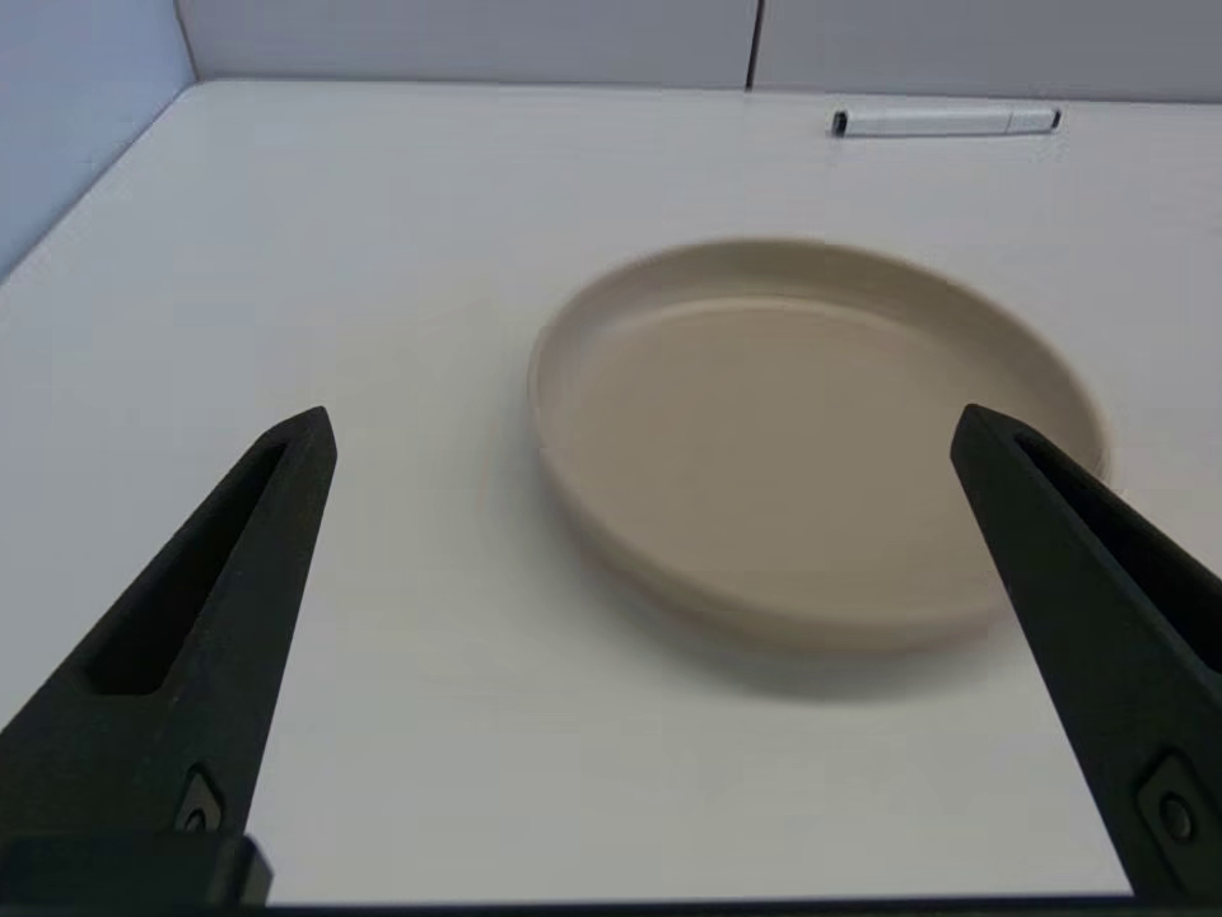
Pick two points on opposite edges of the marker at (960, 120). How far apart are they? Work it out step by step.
Real span: about 15.7 cm
Edge pixels: (831, 122), (1059, 119)
Span in pixels = sqrt((1059 - 831)^2 + (122 - 119)^2) = 228 px
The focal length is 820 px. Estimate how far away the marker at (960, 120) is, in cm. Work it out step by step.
Depth = focal length * real span / span in pixels = 820 * 15.7 / 228 = 56.5 cm
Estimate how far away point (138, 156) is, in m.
0.51
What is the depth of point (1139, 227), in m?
0.46
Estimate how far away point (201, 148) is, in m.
0.52
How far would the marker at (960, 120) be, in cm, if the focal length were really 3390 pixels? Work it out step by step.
Depth = focal length * real span / span in pixels = 3390 * 15.7 / 228 = 233.4 cm
